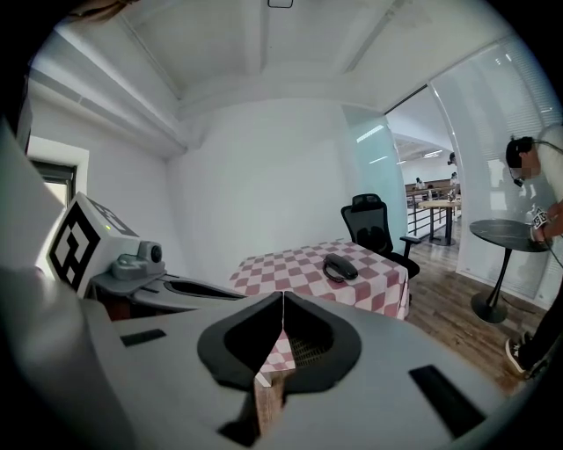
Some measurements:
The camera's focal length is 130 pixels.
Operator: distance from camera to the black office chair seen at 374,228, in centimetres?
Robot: It's roughly 126.7cm from the lens.
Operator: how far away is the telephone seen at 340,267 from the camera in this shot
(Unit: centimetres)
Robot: 50.5cm.
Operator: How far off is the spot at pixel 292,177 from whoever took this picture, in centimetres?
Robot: It's roughly 146.7cm from the lens.
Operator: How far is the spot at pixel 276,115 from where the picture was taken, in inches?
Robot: It's about 53.1in away.
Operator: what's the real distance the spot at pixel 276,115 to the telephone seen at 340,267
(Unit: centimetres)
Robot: It comes to 175.8cm.
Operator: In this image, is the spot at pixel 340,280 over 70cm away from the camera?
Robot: No.
